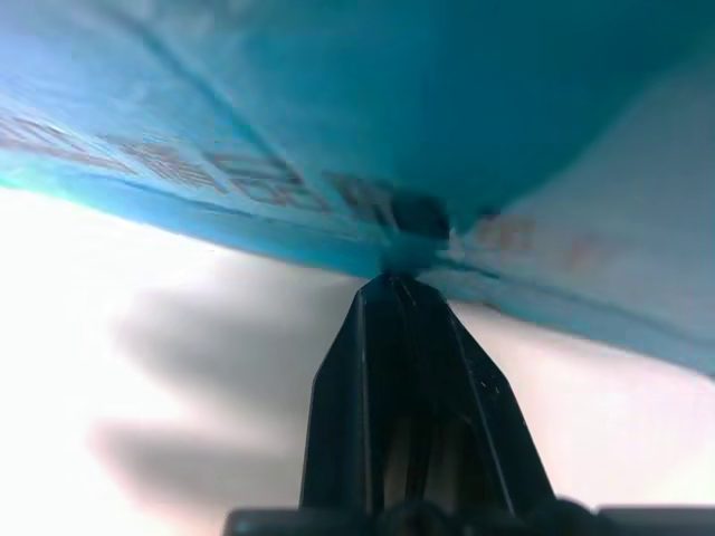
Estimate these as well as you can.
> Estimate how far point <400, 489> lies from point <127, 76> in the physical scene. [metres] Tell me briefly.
The direct distance between point <127, 76> and point <400, 489> works out to 0.072 m.
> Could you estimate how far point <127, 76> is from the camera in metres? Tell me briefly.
The range from the camera to point <127, 76> is 0.064 m.
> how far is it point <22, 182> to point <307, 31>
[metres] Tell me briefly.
The 3D distance between point <22, 182> and point <307, 31> comes to 0.106 m.
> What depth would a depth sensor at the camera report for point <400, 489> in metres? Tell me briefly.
Point <400, 489> lies at roughly 0.062 m from the camera.
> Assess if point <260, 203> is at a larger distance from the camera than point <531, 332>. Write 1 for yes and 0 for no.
0
